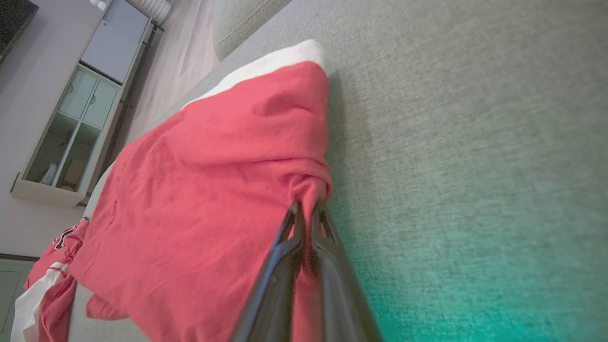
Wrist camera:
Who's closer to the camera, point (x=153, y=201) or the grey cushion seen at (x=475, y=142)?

The grey cushion seen at (x=475, y=142).

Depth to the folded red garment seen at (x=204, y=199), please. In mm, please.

126 millimetres.

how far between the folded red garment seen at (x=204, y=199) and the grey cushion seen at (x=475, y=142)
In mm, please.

128 millimetres.

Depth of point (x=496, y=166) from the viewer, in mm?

83 millimetres.

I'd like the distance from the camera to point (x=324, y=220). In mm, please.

90 millimetres.

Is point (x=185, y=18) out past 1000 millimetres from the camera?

Yes.

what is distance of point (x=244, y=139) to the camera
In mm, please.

109 millimetres.

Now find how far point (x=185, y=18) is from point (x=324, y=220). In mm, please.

2715 millimetres.

